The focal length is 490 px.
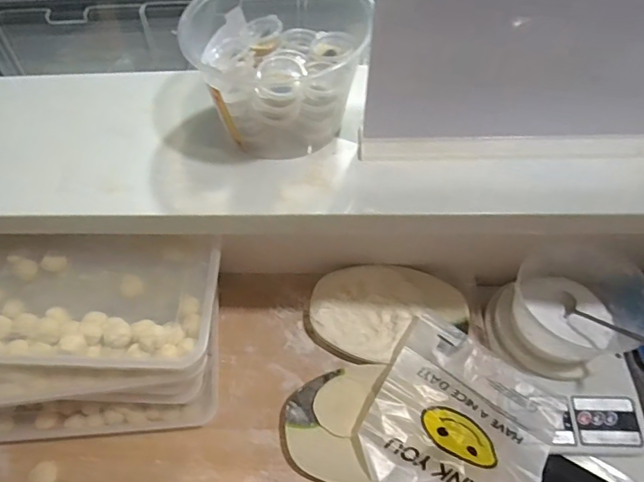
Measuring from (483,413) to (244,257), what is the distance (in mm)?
354

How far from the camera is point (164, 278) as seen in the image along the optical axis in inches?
21.38

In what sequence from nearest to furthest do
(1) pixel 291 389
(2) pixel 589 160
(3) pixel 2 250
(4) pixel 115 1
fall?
1. (2) pixel 589 160
2. (3) pixel 2 250
3. (1) pixel 291 389
4. (4) pixel 115 1

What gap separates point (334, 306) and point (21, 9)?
3.704ft

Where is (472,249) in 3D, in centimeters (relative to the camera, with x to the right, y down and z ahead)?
(19.2, 1.3, 66.5)

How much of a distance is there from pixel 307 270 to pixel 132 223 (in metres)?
0.290

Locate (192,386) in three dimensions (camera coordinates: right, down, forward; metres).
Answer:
(-0.147, 0.165, 0.536)

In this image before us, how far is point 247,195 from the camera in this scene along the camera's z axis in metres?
0.453

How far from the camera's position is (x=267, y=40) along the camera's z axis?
48.5 centimetres

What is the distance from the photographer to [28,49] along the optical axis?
124.4cm

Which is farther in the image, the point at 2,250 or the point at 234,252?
the point at 234,252

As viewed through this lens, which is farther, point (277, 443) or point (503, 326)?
point (503, 326)

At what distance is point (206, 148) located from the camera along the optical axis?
49.3cm

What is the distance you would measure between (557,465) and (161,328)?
47.4 cm

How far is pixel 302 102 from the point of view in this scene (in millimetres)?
448

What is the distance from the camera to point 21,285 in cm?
51.2

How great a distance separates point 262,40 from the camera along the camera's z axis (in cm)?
48.5

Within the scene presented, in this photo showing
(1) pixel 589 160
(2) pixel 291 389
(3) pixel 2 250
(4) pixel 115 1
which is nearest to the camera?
(1) pixel 589 160

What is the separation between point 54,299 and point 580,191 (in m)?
0.530

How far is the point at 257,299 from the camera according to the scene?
685mm

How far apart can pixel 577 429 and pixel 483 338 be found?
143mm

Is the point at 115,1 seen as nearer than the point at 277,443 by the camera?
No

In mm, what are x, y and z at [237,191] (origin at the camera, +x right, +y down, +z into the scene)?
(-80, -45, 457)
